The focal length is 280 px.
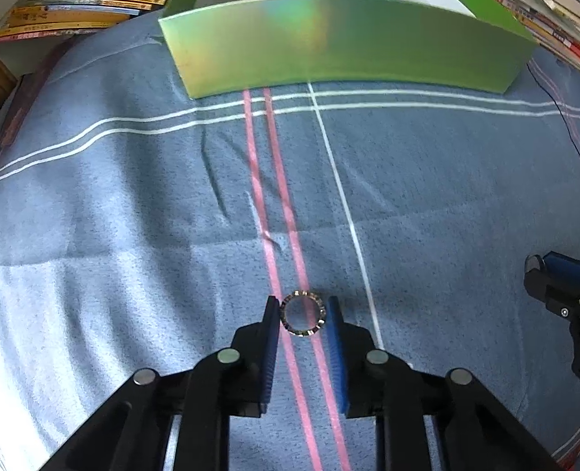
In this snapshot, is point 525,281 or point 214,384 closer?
point 214,384

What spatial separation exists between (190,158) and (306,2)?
116 mm

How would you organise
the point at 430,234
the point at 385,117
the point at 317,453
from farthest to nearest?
the point at 385,117 → the point at 430,234 → the point at 317,453

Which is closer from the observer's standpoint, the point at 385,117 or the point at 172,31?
the point at 172,31

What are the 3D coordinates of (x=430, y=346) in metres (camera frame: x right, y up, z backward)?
(0.074, -0.059, -0.125)

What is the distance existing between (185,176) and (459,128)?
193 millimetres

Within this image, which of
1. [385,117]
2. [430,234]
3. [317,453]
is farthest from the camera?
[385,117]

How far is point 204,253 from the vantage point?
0.14m

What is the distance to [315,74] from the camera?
171 millimetres

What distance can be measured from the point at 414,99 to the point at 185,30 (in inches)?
6.43

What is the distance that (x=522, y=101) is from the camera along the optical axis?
0.588 feet

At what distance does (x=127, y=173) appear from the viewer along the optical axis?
157 mm

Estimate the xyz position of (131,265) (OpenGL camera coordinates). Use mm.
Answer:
(-92, -18, -141)

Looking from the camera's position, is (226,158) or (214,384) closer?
(214,384)

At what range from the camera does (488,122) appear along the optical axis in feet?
0.55

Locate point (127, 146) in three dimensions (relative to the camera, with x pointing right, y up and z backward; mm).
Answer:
(-114, 61, -163)

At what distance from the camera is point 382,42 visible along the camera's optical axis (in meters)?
0.14

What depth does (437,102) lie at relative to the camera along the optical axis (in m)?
0.17

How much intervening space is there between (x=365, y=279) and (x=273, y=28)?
0.15 metres

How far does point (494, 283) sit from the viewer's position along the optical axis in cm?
13.3

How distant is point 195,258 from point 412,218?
0.12 m

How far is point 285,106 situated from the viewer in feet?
0.56

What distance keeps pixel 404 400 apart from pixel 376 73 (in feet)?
0.65
